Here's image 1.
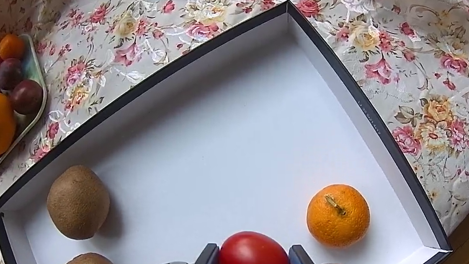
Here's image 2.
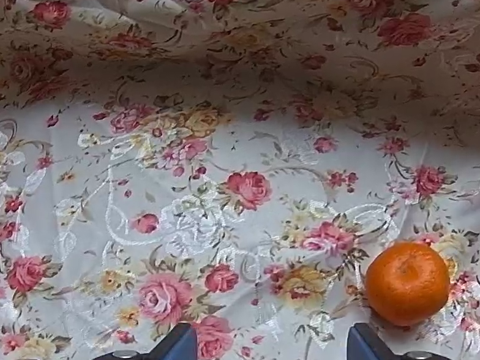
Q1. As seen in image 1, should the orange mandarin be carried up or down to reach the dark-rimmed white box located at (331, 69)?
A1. Up

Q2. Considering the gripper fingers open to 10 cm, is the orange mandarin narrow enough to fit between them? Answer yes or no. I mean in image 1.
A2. Yes

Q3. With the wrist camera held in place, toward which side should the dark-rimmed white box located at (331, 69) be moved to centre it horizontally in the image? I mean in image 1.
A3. Left

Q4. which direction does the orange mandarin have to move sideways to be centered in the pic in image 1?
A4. Left

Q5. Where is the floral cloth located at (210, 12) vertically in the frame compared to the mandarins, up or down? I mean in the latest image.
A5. Up

